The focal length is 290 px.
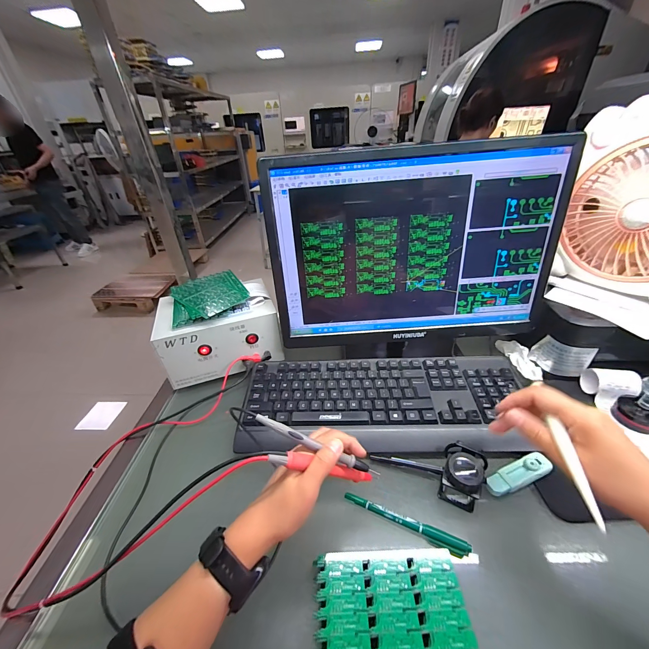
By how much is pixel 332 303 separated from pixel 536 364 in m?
0.42

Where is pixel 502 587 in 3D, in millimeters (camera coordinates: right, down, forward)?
(181, 267, 292)

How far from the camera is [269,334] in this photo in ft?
1.70

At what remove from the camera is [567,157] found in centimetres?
38.8

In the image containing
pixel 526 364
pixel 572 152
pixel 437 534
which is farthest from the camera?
pixel 526 364

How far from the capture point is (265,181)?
15.57 inches

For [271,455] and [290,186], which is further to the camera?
[290,186]

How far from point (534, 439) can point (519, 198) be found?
1.086ft

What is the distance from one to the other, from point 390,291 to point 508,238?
19.0cm

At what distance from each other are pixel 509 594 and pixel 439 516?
0.08 metres

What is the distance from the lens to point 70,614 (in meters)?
0.29

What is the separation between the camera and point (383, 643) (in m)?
0.24

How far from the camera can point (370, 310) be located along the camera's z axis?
0.71 metres

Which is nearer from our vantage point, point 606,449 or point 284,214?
point 606,449

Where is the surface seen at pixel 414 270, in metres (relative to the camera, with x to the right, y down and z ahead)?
(0.142, -0.085, 0.454)

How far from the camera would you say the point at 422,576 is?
0.891 ft

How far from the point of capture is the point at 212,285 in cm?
54.7

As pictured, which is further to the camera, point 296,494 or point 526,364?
point 526,364

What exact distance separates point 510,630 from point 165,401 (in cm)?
53.5

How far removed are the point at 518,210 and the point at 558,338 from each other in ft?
0.70

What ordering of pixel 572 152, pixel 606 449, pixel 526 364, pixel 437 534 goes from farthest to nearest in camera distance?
pixel 526 364
pixel 572 152
pixel 437 534
pixel 606 449

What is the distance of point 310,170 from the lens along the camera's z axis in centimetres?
39.6

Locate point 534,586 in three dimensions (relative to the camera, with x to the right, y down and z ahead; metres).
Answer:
(0.211, 0.263, 0.289)
